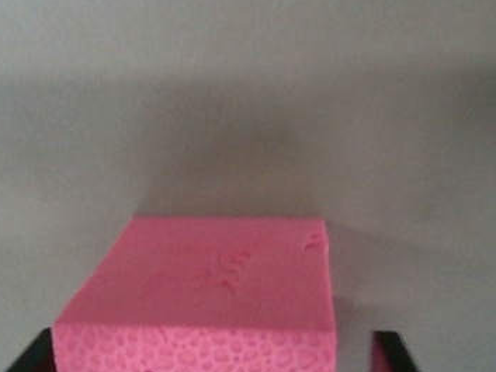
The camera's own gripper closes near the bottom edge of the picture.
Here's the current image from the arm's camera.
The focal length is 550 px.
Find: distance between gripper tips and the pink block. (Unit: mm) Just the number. 58
